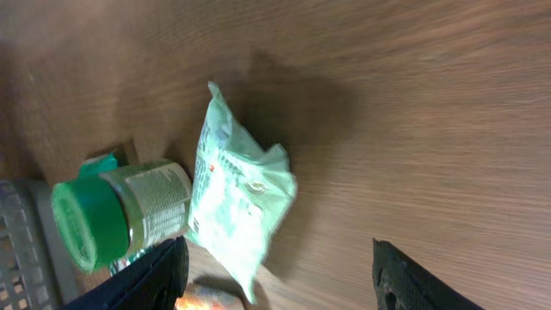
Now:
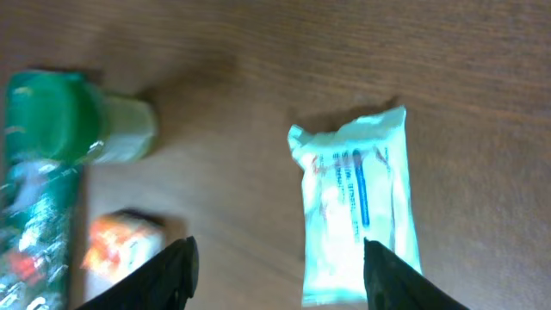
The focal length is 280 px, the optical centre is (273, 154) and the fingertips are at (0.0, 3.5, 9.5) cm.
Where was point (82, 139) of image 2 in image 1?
[108, 238]
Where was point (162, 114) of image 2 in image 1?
[189, 167]
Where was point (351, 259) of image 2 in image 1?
out of view
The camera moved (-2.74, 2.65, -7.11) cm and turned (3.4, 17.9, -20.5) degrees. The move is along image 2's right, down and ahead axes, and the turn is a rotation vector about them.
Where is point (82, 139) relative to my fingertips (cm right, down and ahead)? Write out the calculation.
Same point in image 1: (108, 238)
Lens distortion: small
Corrected for the turn = (108, 238) rotated by (-3.4, -17.9, 20.5) degrees = (-78, 182)
Shift in x = -78 − 82 = -160 px
Pixels from centre = -78 − 273 = -351 px
Depth = (focal length × move right − pixels from centre × move ahead) ÷ shift = (280 × (-2.74) − (-351) × (-7.11)) ÷ (-160) = (-767.2 − 2495.61) ÷ (-160) = -3262.81 ÷ (-160) = 20.4 cm
Right of the camera ≈ -14.1 cm
Down from the camera ≈ -1.1 cm
From the fingertips = (right, down, depth) − fingertips = (-14.1, -1.1, 20.4) − (0.0, 3.5, 9.5) = (-14.1, -4.6, 10.9) cm
Would closing now pinch that exact spot? no
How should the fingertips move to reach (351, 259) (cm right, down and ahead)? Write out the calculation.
Same point in image 1: out of view, so can't triangulate
Depth ≈ 17.7 cm
Right of the camera = (x − centre x) × depth ÷ focal length = (351 − 273) × 17.7 ÷ 280 = 4.9 cm
Down from the camera = (y − centre y) × depth ÷ focal length = (259 − 154) × 17.7 ÷ 280 = 6.6 cm
From the fingertips = (right, down, depth) − fingertips = (4.9, 6.6, 17.7) − (0.0, 3.5, 9.5) = (4.9, 3.1, 8.2) cm
Would closing now pinch that exact spot? no
